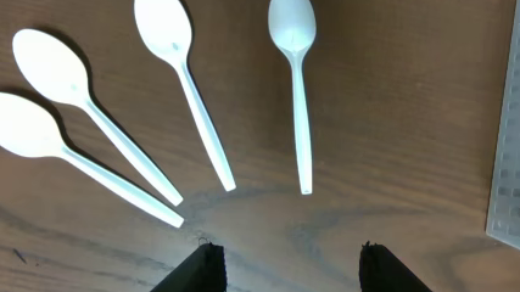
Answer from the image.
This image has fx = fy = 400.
Prompt: Which vertical edge of the picture, right or left, is nearest to the white handle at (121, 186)?
Response: left

Prompt: Scanning the image from right to left, would you reach the white handle before or after the gripper?
Response: after

